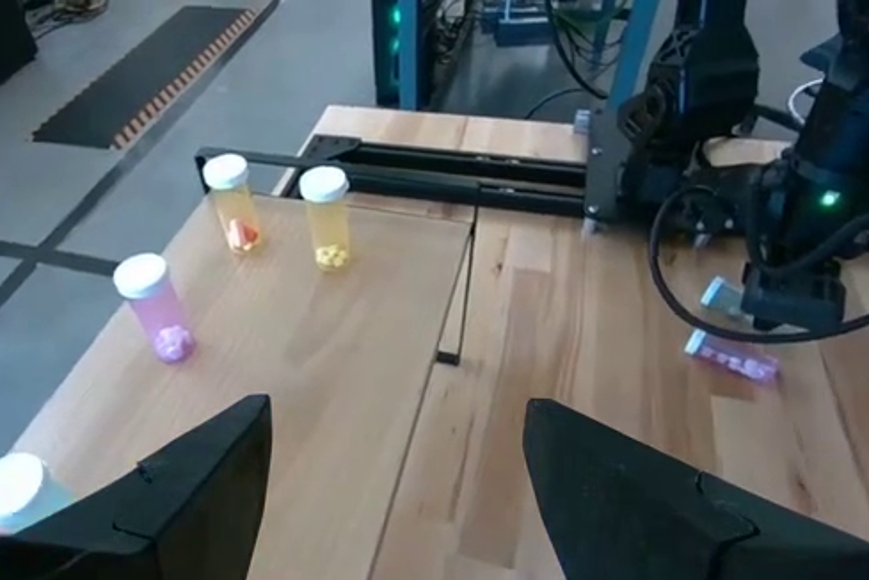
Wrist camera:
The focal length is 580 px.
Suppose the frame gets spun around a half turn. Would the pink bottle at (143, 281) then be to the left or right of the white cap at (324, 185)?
Right
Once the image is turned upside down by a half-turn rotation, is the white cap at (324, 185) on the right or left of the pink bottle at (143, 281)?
Left
